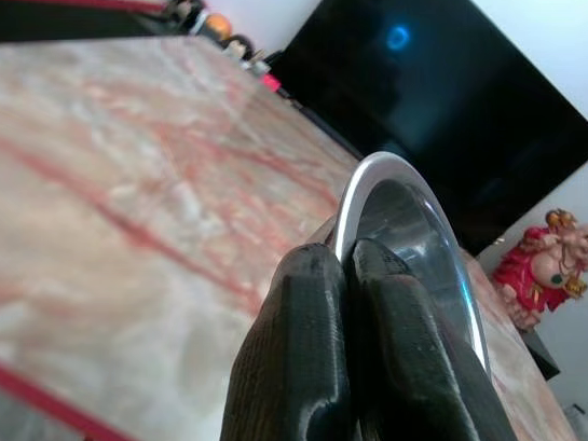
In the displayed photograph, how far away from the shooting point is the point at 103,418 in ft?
0.682

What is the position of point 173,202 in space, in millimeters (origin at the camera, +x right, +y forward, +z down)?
(-107, 390, -16)

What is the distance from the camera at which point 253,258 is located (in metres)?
0.407

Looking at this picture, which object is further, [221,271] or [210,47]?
[210,47]

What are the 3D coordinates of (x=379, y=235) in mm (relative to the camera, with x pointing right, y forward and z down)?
(34, 174, 6)

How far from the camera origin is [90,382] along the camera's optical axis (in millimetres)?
217

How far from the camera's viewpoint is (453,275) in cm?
18.7

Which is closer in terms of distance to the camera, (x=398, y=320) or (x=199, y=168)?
(x=398, y=320)

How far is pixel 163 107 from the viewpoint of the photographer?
53.3cm

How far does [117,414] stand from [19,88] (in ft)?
0.961

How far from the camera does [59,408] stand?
0.204 metres

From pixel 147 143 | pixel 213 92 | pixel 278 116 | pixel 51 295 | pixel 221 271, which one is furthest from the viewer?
pixel 278 116

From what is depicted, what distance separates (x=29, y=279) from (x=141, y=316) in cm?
6.5

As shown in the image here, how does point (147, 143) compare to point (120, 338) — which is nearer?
point (120, 338)

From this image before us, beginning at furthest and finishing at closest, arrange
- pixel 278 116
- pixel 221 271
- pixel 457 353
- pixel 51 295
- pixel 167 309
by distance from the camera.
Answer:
pixel 278 116 → pixel 221 271 → pixel 167 309 → pixel 51 295 → pixel 457 353

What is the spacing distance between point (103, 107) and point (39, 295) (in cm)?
25.7

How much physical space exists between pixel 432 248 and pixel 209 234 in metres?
0.244

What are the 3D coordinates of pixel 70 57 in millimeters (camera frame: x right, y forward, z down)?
(-237, 472, -173)

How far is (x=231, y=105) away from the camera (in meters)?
0.714

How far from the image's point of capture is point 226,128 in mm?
618

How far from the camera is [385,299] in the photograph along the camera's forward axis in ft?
0.223

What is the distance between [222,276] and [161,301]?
0.072 meters

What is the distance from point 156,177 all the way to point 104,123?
7.5cm
